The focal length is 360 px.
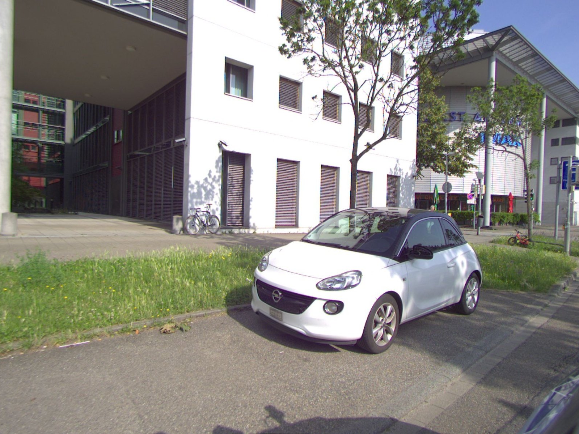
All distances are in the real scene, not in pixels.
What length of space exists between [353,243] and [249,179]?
10.7m

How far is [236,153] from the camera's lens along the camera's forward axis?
14753 millimetres

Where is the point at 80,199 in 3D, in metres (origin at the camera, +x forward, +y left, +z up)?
(34.96, 20.85, 1.68)

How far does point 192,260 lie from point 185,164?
7.50m

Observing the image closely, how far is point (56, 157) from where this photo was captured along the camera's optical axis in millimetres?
38653

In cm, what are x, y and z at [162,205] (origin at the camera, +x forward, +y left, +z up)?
(1862, 670, 57)

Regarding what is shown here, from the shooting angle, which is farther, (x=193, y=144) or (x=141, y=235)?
(x=193, y=144)

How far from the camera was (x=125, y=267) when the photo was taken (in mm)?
5633

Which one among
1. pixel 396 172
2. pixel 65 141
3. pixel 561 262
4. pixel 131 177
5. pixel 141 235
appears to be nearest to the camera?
pixel 561 262

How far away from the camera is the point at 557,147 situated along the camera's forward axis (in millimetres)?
58318

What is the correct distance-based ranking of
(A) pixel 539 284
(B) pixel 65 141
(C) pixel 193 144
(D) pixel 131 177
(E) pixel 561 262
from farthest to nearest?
(B) pixel 65 141 → (D) pixel 131 177 → (C) pixel 193 144 → (E) pixel 561 262 → (A) pixel 539 284

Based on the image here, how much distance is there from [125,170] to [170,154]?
23.6 feet

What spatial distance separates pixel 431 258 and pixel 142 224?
49.4ft

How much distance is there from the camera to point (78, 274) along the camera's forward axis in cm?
520

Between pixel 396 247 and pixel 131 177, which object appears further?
pixel 131 177

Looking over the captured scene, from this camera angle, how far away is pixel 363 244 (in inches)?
167

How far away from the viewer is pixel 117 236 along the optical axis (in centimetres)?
1059

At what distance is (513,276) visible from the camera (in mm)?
7606

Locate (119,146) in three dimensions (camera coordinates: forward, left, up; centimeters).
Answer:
(2499, 1211, 486)

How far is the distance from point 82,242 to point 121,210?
53.2 ft

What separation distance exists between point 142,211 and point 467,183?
38036mm

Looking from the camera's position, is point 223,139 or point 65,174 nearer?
point 223,139

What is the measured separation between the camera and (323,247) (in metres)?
4.26
